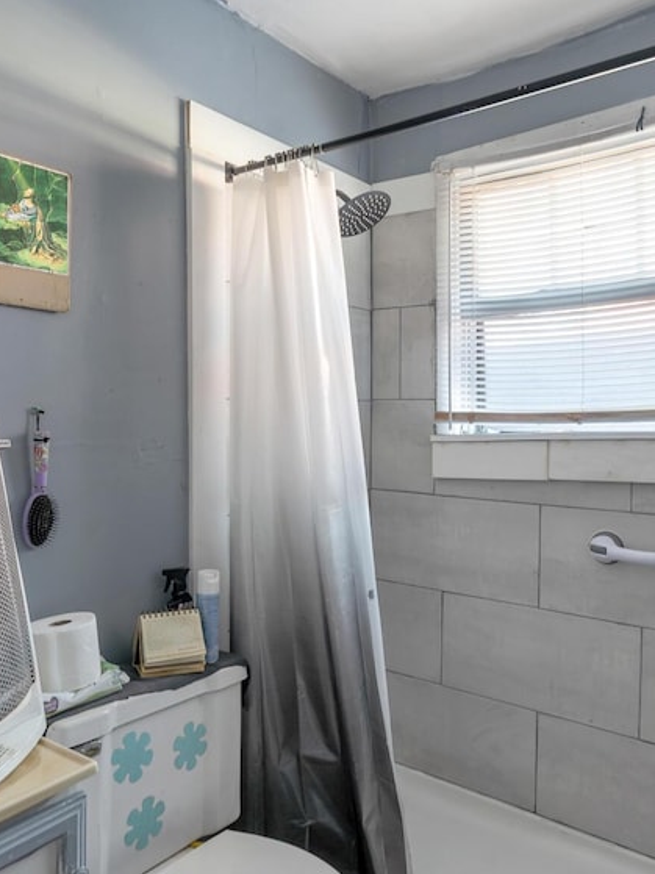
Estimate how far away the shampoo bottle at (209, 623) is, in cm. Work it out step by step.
Edge pixels: (208, 568), (207, 664)
Actual span ~ 24.4 cm
Span in pixels = sqrt((208 - 207)**2 + (664 - 568)**2) = 96 px
Focal length ~ 670 px
Distance from the camera = focal length * actual span / span in pixels = 670 * 24.4 / 96 = 170.3 cm
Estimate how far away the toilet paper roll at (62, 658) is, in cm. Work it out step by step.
Edge pixels: (66, 613), (66, 693)
Actual span ~ 16.2 cm
Span in pixels = 693 - 613 = 80 px
Distance from the camera = focal length * actual span / span in pixels = 670 * 16.2 / 80 = 135.7 cm
